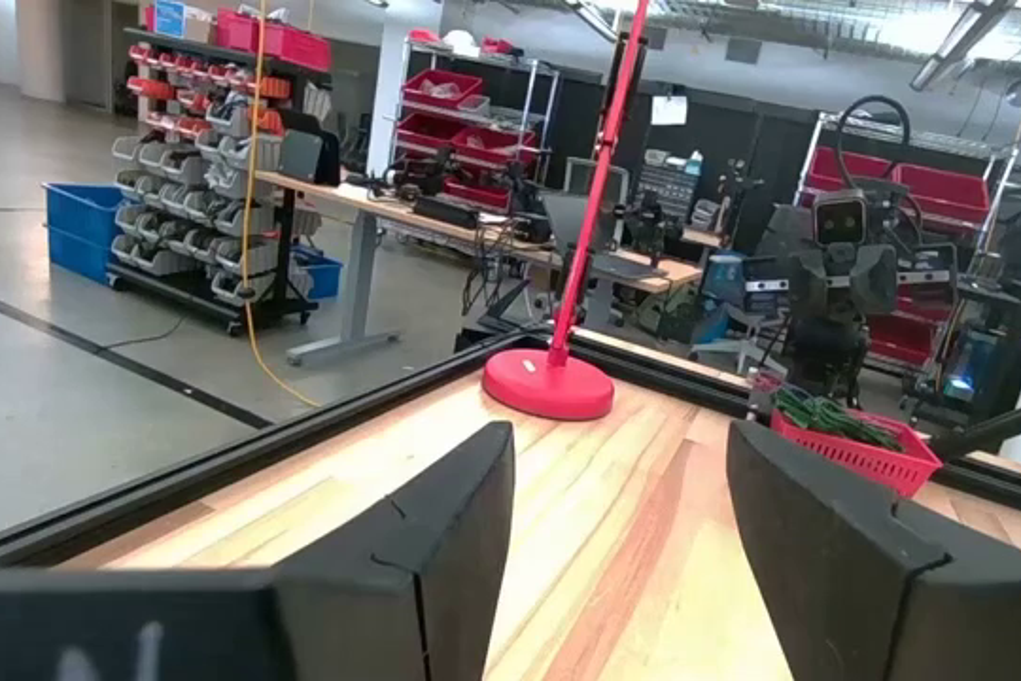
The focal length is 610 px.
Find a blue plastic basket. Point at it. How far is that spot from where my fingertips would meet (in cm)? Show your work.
Where the fingertips would meet: pixel (627, 453), depth ≈ 11.0 cm
Blue plastic basket: pixel (80, 205), depth ≈ 308.7 cm
Forward = object depth - fingertip depth = 308.7 - 11.0 = 297.7 cm
Right of the fingertips ≈ -251.0 cm
Down from the fingertips ≈ -73.9 cm
Distance = √(forward² + right² + down²) = √(297.7² + (-251.0)² + (-73.9)²) = 396.3 cm
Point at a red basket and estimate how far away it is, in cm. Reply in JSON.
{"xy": [433, 76], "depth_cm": 522.4}
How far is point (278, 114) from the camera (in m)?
2.542
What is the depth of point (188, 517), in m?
0.370
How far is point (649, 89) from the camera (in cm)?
508.0
